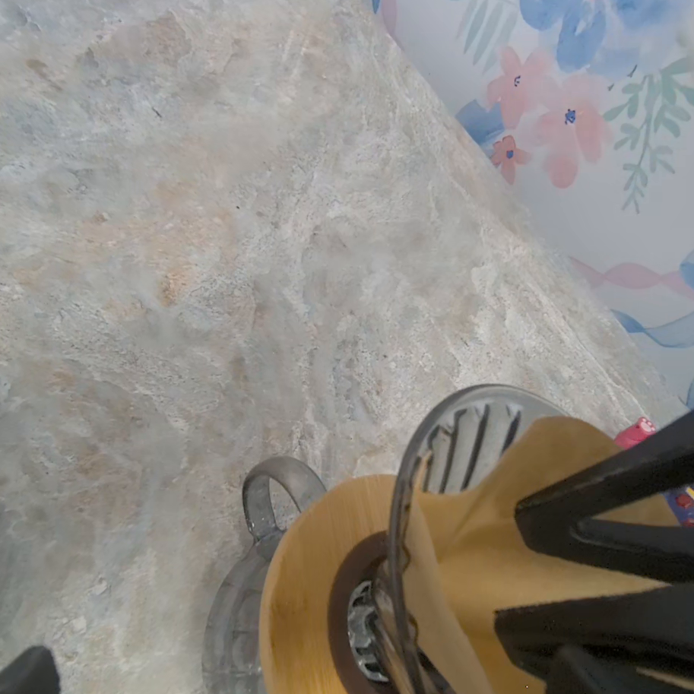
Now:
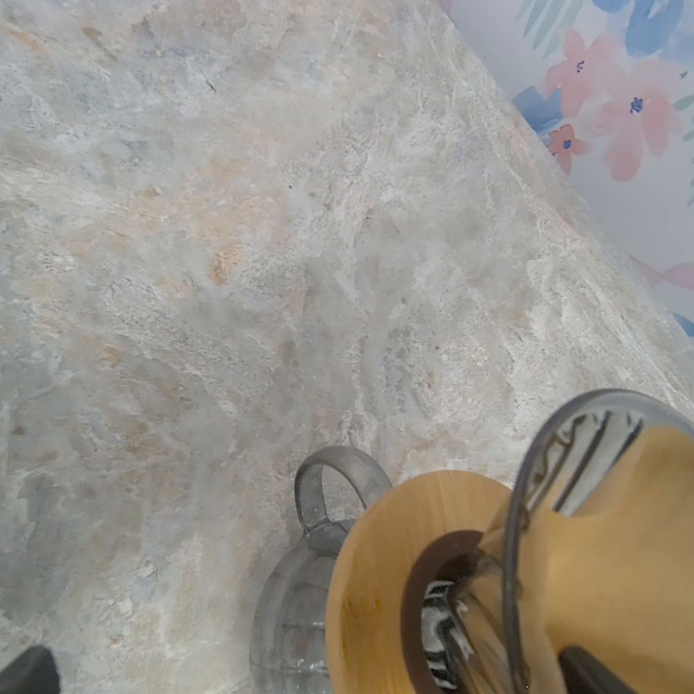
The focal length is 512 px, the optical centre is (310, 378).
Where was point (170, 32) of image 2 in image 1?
[115, 61]
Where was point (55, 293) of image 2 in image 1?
[3, 321]
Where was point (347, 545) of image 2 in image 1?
[279, 549]
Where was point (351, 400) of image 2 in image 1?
[301, 411]
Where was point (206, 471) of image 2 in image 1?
[158, 488]
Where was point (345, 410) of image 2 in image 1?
[295, 420]
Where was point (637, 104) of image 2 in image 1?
[570, 115]
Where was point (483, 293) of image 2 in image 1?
[428, 301]
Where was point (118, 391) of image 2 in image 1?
[68, 414]
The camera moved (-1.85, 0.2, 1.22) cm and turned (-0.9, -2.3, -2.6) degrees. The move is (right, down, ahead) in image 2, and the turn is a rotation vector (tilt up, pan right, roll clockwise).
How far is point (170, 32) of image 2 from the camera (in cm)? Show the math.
Same point in image 1: (115, 61)
Lens distortion: small, but non-square pixels can throw off triangulation
Depth ≈ 37.2 cm
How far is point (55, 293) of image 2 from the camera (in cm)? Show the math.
Same point in image 1: (3, 321)
Lens distortion: small
Corrected for the turn = (3, 321) rotated by (0.9, 2.3, 2.6) degrees = (33, 301)
Shift in x = 33 - 55 = -22 px
Pixels from centre = 33 - 310 = -277 px
Depth = (focal length * move right - pixels from centre * move ahead) / shift = (512 * (-1.85) - (-277) * 1.22) / (-22) = (-947.2 - (-337.94)) / (-22) = -609.26 / (-22) = 27.7 cm
